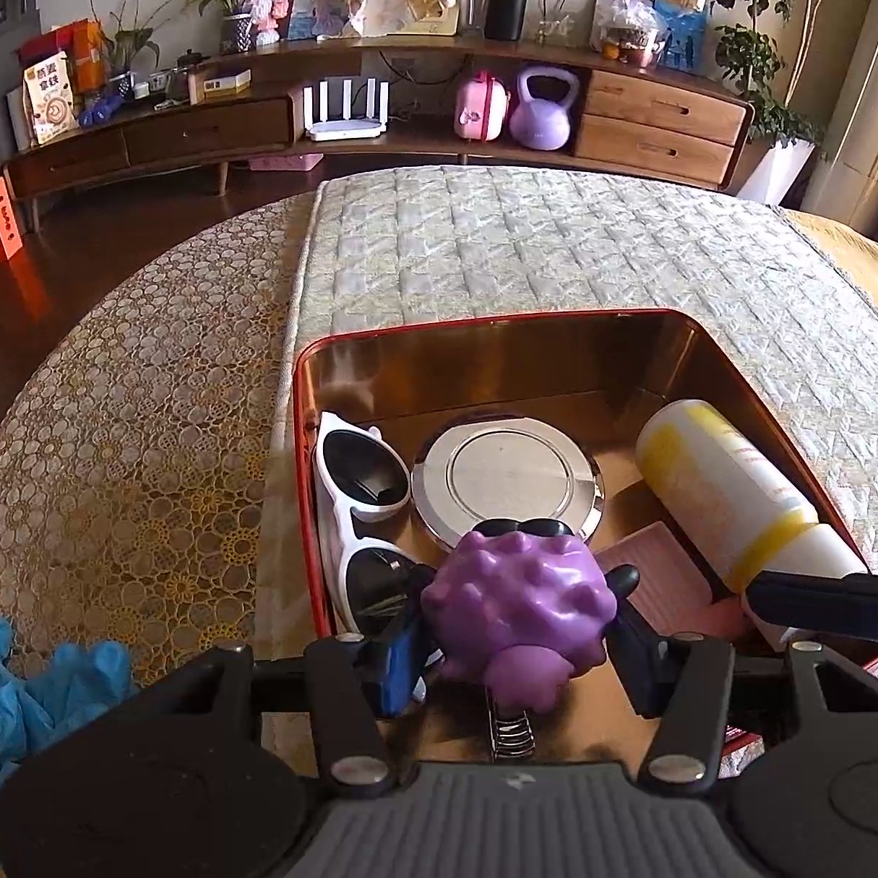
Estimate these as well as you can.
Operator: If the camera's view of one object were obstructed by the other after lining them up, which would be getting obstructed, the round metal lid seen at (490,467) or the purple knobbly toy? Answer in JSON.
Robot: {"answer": "the round metal lid"}
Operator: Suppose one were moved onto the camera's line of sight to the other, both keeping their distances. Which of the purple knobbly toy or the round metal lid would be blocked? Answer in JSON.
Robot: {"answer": "the round metal lid"}
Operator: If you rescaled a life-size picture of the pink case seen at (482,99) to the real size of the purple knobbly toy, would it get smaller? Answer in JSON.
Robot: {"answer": "yes"}
